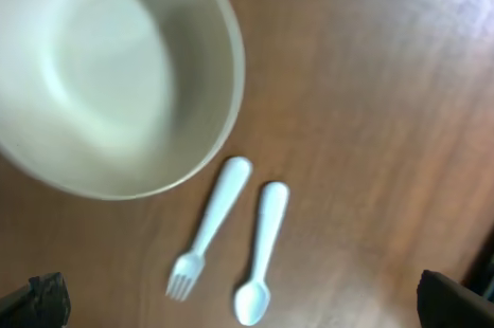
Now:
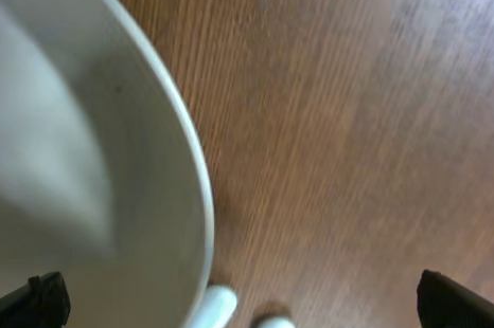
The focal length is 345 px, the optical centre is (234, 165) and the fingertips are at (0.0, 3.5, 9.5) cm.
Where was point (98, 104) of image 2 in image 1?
[174, 35]
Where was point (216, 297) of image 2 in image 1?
[238, 163]
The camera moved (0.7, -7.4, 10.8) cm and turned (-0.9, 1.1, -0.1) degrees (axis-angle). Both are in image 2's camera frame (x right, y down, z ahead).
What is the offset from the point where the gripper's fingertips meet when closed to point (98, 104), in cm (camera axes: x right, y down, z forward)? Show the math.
Same point in image 1: (174, 35)
Lens distortion: small
Corrected for the turn = (174, 35) rotated by (0.9, -1.1, 0.1) degrees = (167, 28)
Parallax in y = 28 - 104 = -76 px
Pixels from centre = 28 - 165 = -137 px
Depth = (focal length * move down - pixels from centre * move ahead) / parallax = (345 * (-7.4) - (-137) * 10.8) / (-76) = (-2553 - (-1479.6)) / (-76) = -1073.4 / (-76) = 14.1 cm
Right of the camera = (x - centre x) * depth / focal length = (98 - 234) * 14.1 / 345 = -5.6 cm
Down from the camera = (y - centre y) * depth / focal length = (104 - 165) * 14.1 / 345 = -2.5 cm
From the fingertips = (right, down, depth) - fingertips = (-5.6, -2.5, 14.1) - (0.0, 3.5, 9.5) = (-5.6, -6.0, 4.6) cm
Is that point where the fingertips would close? no
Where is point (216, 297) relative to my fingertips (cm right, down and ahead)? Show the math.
Same point in image 1: (238, 163)
Lens distortion: small
Corrected for the turn = (238, 163) rotated by (0.9, -1.1, 0.1) degrees = (231, 158)
Parallax in y = 158 - 297 = -139 px
Pixels from centre = 158 - 165 = -7 px
Depth = (focal length * move down - pixels from centre * move ahead) / parallax = (345 * (-7.4) - (-7) * 10.8) / (-139) = (-2553 - (-75.6)) / (-139) = -2477.4 / (-139) = 17.8 cm
Right of the camera = (x - centre x) * depth / focal length = (216 - 234) * 17.8 / 345 = -0.9 cm
Down from the camera = (y - centre y) * depth / focal length = (297 - 165) * 17.8 / 345 = 6.8 cm
From the fingertips = (right, down, depth) - fingertips = (-0.9, 6.8, 17.8) - (0.0, 3.5, 9.5) = (-0.9, 3.3, 8.3) cm
Is that point where the fingertips would close? no
